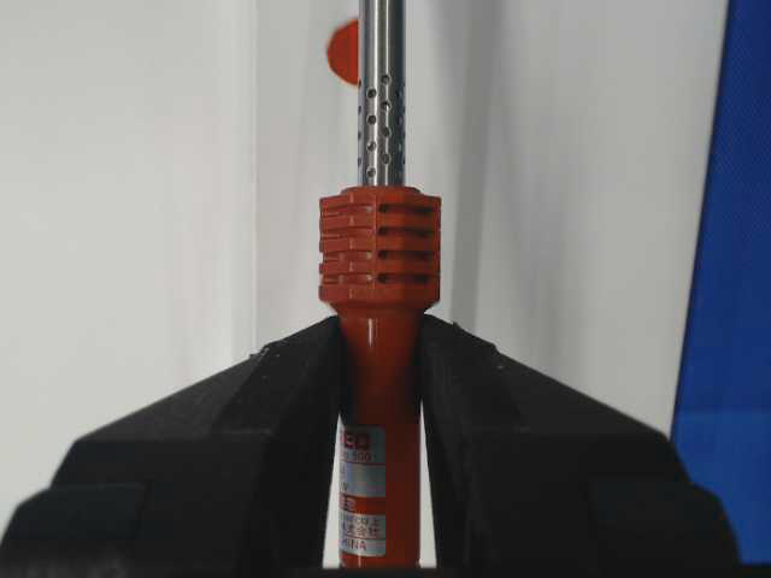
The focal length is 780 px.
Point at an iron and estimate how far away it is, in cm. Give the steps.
Location: (378, 313)
Edge pixels: (319, 284), (439, 284)
Apparent size = 439 − 319 = 120 px
True size ≈ 2.3 cm
Depth = focal length × true size ÷ apparent size = 780 × 2.3 ÷ 120 = 14.9 cm
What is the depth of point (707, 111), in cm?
23.1
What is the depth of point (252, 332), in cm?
23.0
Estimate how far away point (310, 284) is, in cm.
22.7
